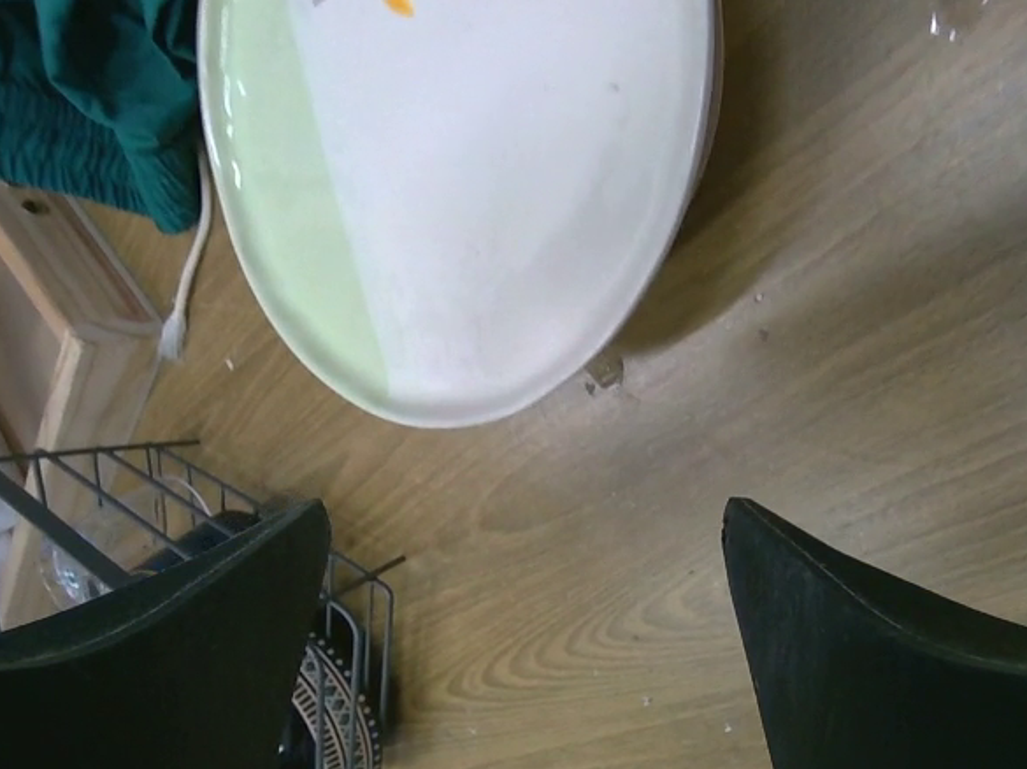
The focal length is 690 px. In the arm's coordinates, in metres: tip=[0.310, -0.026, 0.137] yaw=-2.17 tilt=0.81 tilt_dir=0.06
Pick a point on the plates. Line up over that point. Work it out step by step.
Plates: pixel (474, 176)
Where the gripper would land: (714, 406)
Offset right in the image ~ -0.060 m
Offset up in the image ~ 0.078 m
Image right, in the arm's axes = (cos(yaw), sin(yaw)) = (cos(-2.17), sin(-2.17)) = (-0.564, -0.826)
Image up, in the arm's axes = (-sin(yaw), cos(yaw)) = (0.826, -0.564)
Move = offset right * image right + offset up * image up = -0.060 * (-0.564, -0.826) + 0.078 * (0.826, -0.564) = (0.098, 0.006) m
Target = tip + move = (0.310, -0.026) + (0.098, 0.006) = (0.408, -0.020) m
Distance to move = sqrt(0.098**2 + 0.006**2) = 0.098 m
Lined up before moving (within 0.02 m)? 0.098 >= 0.02, so no
